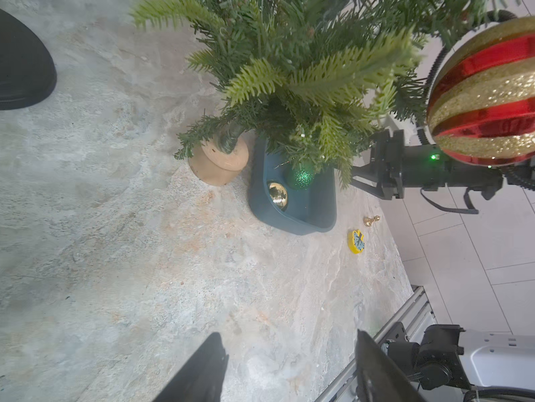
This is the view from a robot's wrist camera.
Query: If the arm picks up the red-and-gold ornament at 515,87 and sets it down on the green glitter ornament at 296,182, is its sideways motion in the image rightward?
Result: no
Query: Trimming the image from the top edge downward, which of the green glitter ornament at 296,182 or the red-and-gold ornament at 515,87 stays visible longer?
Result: the green glitter ornament
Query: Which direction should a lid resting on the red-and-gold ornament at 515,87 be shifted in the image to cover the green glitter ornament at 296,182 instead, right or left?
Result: left
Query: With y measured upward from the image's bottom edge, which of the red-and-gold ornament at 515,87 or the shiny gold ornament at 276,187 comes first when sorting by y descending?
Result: the red-and-gold ornament
